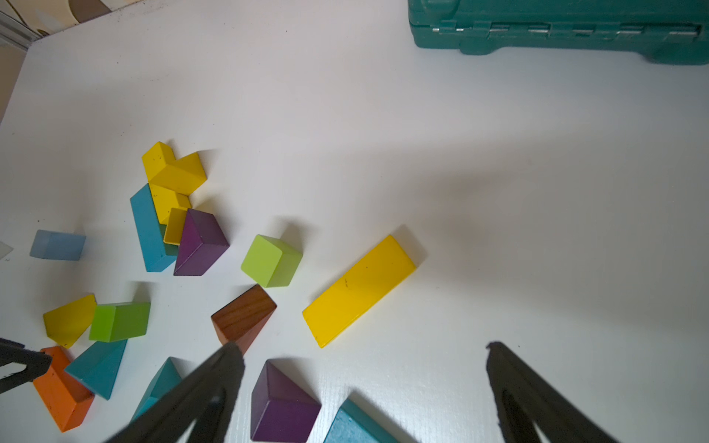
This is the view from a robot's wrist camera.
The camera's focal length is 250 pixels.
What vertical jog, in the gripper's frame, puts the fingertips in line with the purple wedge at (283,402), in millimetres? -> down: 99 millimetres
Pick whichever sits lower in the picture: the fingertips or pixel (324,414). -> pixel (324,414)
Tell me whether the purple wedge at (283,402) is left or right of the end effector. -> left
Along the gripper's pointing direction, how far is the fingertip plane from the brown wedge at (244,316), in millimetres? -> 84 millimetres
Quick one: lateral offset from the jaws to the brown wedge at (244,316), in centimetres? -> left: 9.6 centimetres
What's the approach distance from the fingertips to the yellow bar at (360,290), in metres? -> 0.079 metres
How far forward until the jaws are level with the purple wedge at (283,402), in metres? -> 0.039 metres
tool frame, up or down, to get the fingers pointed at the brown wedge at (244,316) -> down
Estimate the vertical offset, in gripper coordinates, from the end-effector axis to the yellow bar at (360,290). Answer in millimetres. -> down: 39 millimetres
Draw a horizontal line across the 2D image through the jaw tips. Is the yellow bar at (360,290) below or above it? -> above
